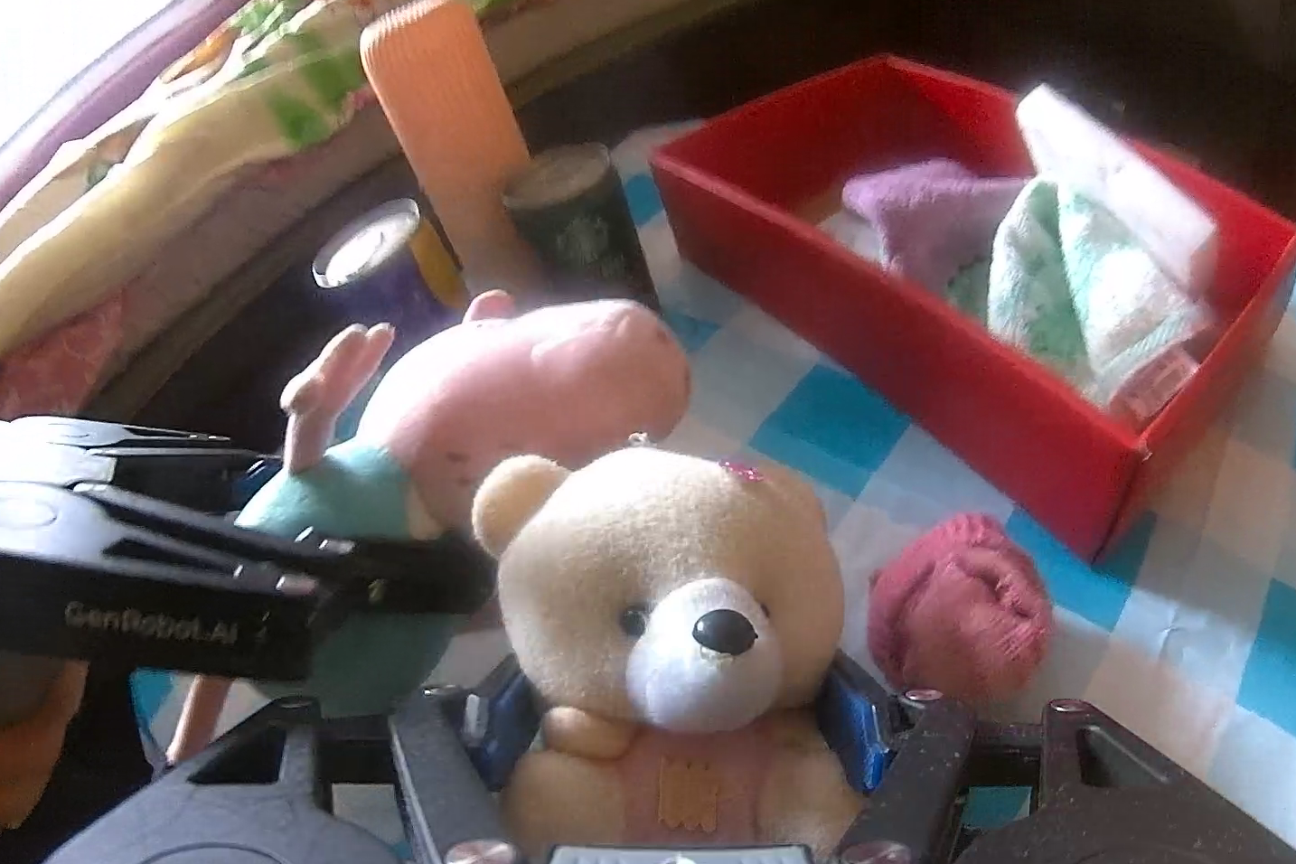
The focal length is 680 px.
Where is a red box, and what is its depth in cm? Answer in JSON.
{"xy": [990, 423], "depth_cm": 21.7}
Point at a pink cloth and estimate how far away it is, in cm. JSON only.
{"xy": [960, 615], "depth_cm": 17.1}
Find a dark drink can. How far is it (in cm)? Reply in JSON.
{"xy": [568, 206], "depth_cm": 27.2}
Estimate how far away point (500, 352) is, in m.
0.157
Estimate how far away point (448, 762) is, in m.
0.077
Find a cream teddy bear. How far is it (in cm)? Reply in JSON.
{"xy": [669, 590], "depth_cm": 11.3}
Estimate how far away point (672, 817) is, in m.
0.103
